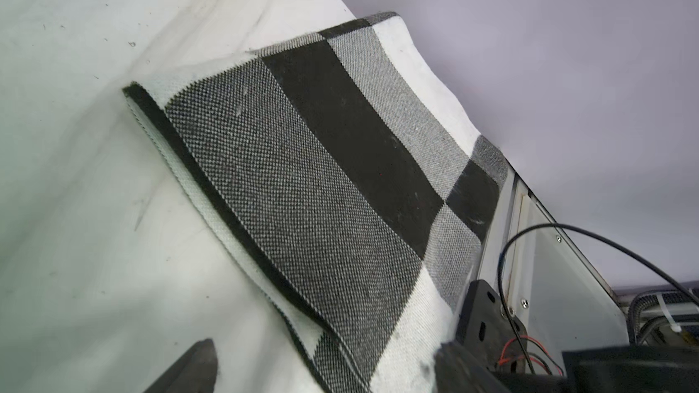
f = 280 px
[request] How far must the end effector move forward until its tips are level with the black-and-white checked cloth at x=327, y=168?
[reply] around 114 millimetres
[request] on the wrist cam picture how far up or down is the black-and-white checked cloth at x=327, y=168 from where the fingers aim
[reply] up: 20 millimetres
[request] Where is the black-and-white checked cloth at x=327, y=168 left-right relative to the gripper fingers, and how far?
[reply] left: 4 millimetres
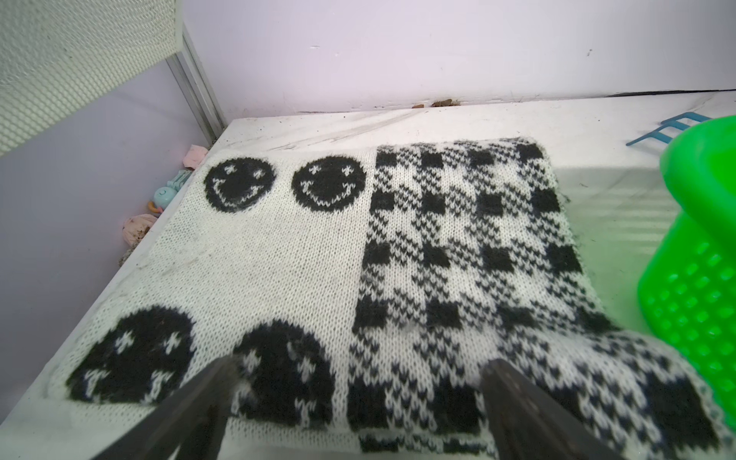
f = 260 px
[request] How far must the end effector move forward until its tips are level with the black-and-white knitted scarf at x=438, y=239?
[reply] around 89 millimetres
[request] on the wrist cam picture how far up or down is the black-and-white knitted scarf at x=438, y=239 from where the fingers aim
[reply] up: 2 millimetres
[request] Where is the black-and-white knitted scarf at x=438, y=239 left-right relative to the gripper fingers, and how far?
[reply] right: 50 millimetres
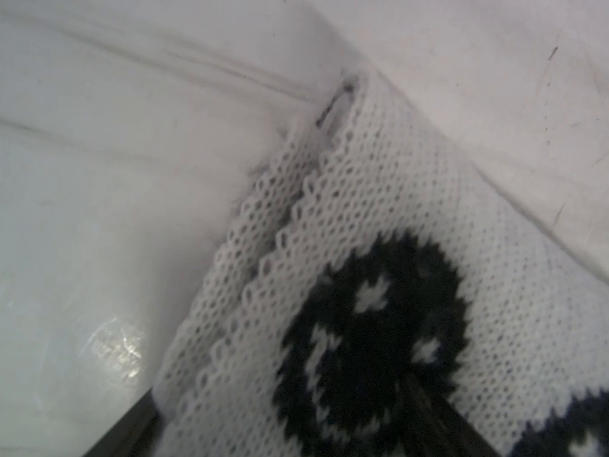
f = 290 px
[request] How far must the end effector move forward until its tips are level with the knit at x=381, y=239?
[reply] around 7 millimetres
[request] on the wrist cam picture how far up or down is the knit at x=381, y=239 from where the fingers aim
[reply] up: 49 millimetres
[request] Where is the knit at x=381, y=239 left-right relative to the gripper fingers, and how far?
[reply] right: 23 millimetres
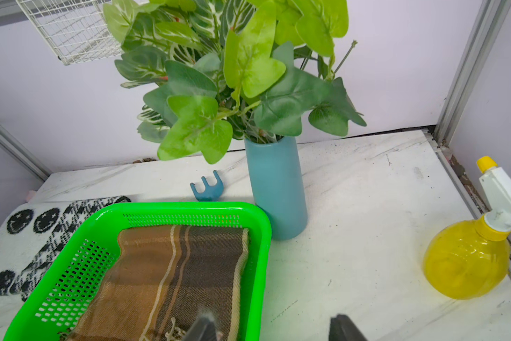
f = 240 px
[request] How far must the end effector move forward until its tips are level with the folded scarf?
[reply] around 235 millimetres
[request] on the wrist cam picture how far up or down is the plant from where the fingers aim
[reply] up: 90 millimetres
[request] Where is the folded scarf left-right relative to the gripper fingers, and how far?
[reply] left: 173 millimetres
